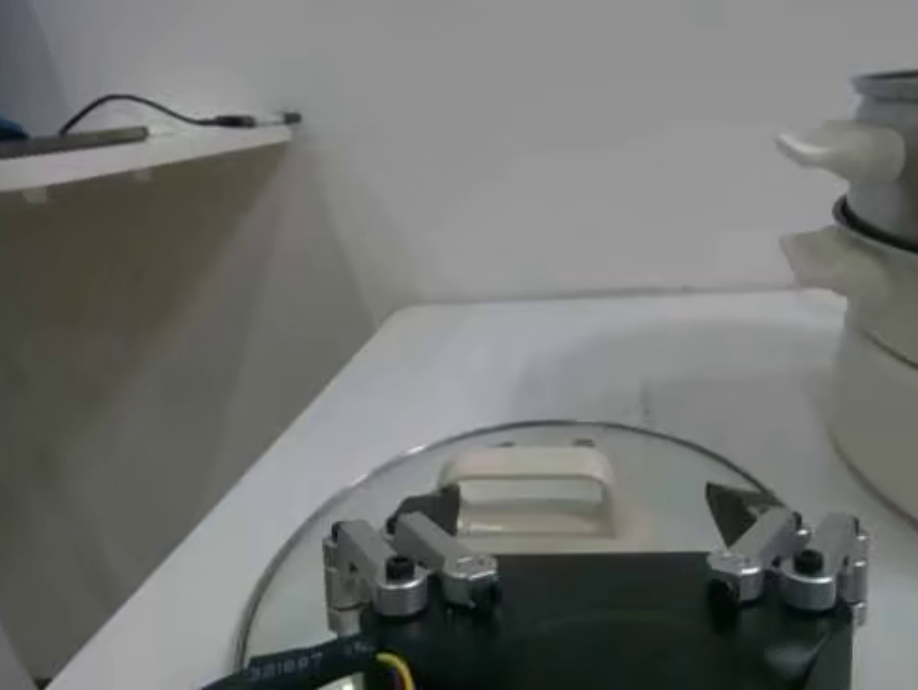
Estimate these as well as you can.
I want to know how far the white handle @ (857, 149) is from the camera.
Its depth is about 29 centimeters.
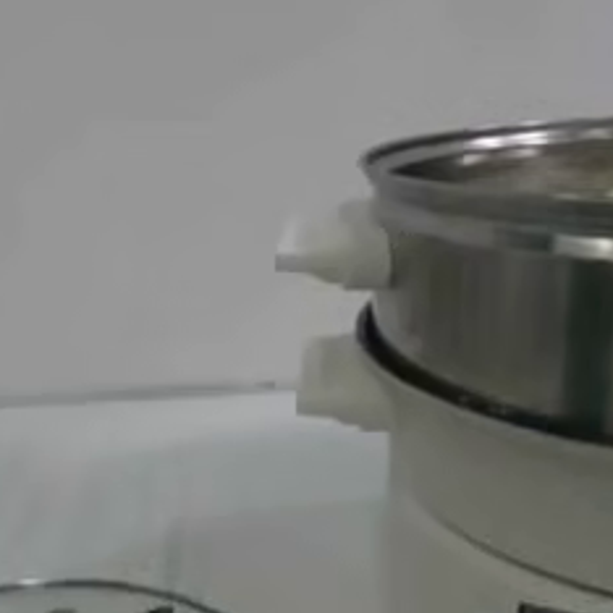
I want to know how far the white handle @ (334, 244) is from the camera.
Its depth is about 33 centimeters.
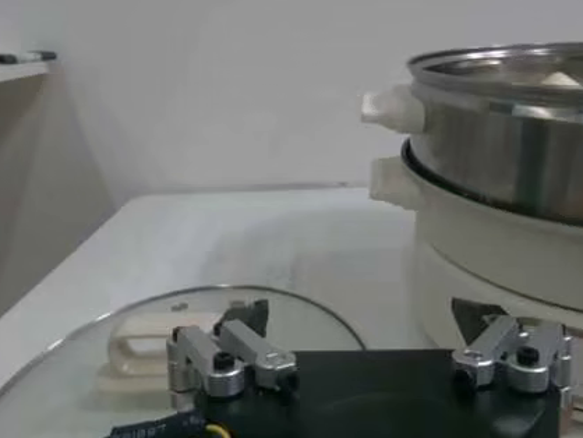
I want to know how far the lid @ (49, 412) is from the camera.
Its depth is about 33 centimeters.
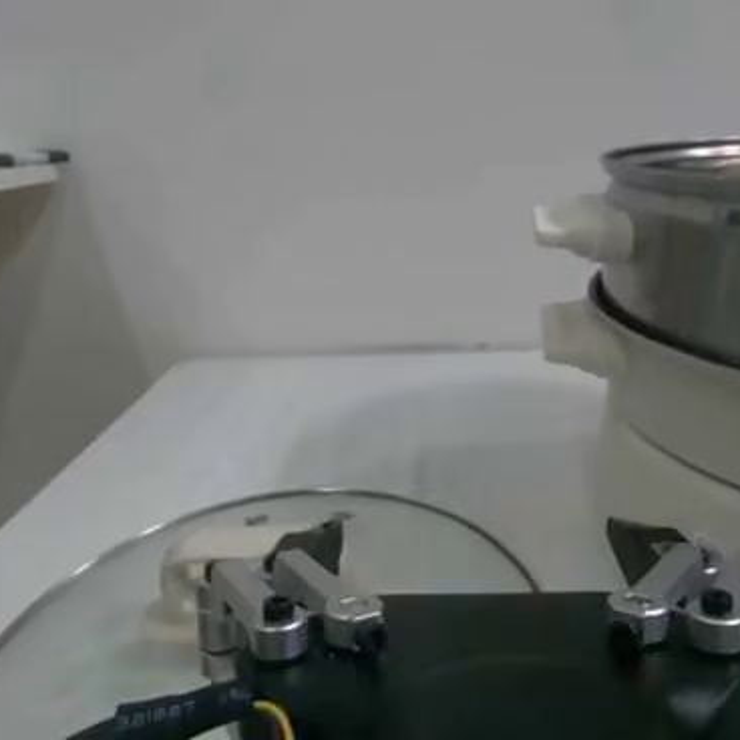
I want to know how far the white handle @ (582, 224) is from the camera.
Its depth is about 32 centimeters.
